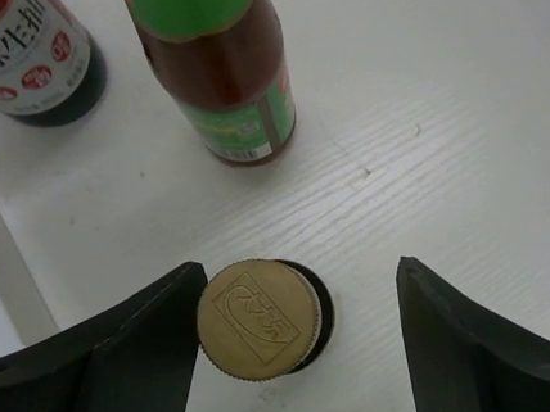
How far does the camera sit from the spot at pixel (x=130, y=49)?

30.4 centimeters

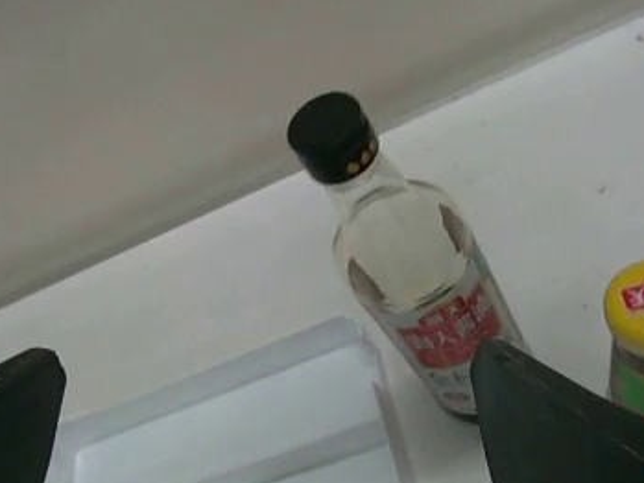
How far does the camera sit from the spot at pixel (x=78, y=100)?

58.3 centimeters

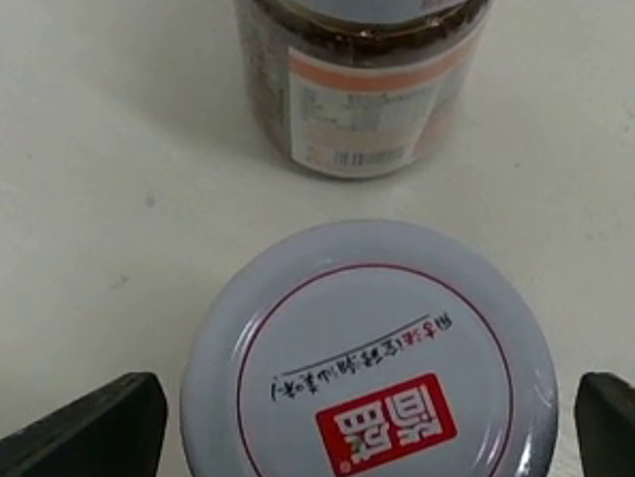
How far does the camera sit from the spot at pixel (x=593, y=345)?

23.1 centimeters

